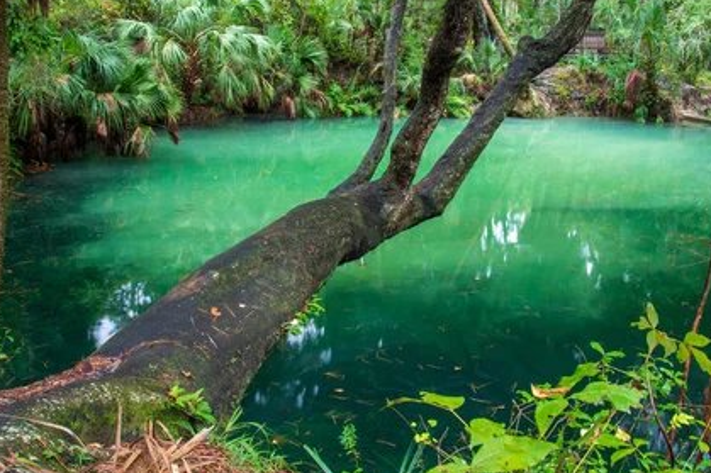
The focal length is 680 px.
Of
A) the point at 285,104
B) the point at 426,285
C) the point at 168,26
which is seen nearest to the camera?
the point at 426,285

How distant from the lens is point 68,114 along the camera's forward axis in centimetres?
1178

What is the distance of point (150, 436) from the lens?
197 cm

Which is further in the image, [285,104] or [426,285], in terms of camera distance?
[285,104]

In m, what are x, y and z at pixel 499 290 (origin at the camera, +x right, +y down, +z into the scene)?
(1.40, 0.52, 6.61)

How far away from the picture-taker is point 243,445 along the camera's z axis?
258cm

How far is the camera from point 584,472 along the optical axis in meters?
2.38

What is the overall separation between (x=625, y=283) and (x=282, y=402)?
3.90m

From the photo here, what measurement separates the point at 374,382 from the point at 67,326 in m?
2.69

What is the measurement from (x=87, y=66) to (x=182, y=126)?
5519mm

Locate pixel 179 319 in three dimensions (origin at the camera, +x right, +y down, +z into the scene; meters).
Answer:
(-0.80, 0.38, 3.12)

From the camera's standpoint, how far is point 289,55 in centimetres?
1886

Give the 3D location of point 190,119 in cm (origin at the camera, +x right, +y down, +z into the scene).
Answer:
(-424, -303, 1750)

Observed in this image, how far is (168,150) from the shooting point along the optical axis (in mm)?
14002

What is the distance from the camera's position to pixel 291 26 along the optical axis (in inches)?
788

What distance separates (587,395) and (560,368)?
133 inches

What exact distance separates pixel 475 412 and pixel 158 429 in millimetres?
2474

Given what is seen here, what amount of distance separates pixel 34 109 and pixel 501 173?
7.94m

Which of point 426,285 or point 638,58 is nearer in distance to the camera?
point 426,285

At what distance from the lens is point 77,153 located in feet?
42.2

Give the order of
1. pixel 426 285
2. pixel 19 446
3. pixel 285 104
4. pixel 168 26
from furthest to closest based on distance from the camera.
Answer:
pixel 285 104
pixel 168 26
pixel 426 285
pixel 19 446

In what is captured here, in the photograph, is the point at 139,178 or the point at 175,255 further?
the point at 139,178

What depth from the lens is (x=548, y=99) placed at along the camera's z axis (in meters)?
21.2
